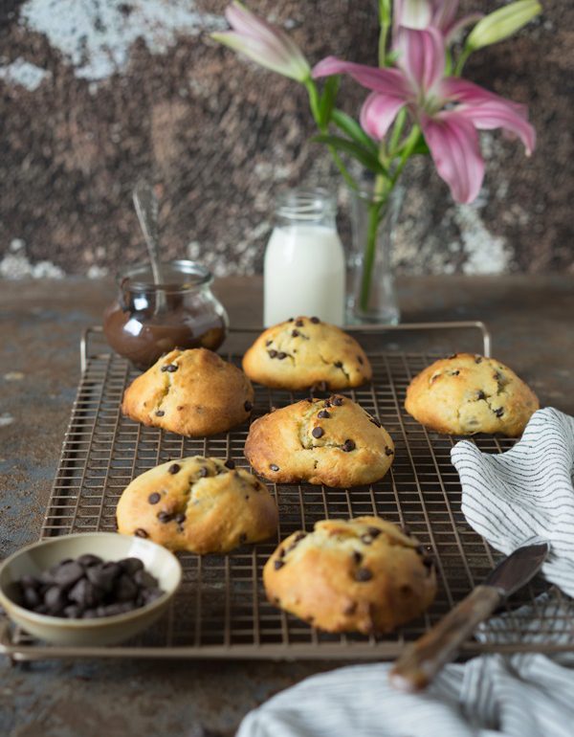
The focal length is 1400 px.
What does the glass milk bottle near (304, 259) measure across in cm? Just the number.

6.7

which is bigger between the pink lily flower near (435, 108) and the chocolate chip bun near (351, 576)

pink lily flower

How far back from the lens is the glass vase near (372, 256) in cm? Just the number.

123.8

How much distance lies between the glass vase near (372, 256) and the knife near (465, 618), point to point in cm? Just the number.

49.6

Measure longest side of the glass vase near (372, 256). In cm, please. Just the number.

12.3

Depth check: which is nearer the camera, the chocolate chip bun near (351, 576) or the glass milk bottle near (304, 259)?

chocolate chip bun

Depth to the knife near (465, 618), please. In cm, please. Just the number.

80.6

